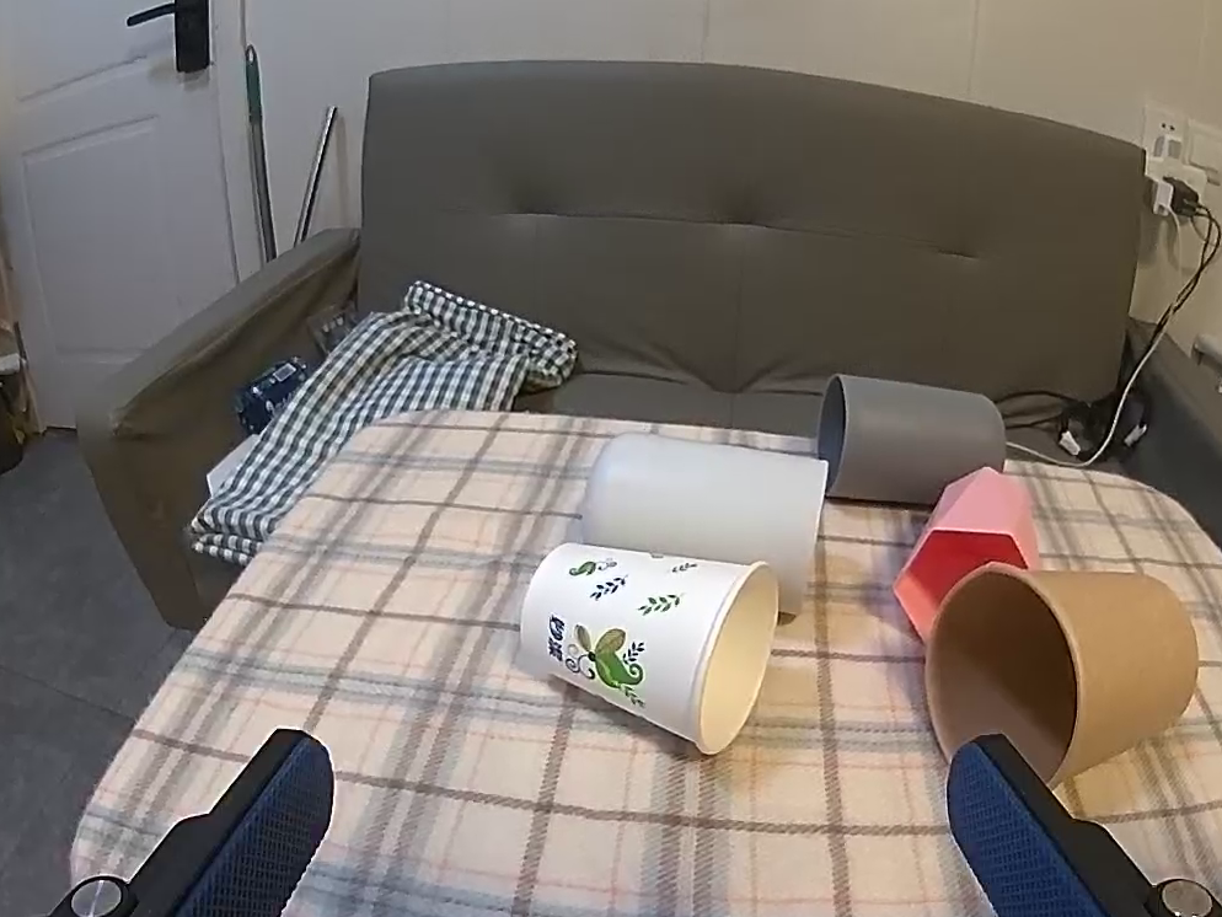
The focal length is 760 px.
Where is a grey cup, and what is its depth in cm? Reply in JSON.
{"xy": [911, 450], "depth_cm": 39.1}
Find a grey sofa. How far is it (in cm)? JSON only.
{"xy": [728, 259], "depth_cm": 96.4}
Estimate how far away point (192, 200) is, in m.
1.153
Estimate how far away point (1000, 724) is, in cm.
27.9
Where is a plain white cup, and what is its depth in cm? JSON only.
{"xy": [701, 510], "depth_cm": 31.1}
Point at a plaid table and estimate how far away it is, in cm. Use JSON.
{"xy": [541, 863], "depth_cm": 23.1}
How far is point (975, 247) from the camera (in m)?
0.898
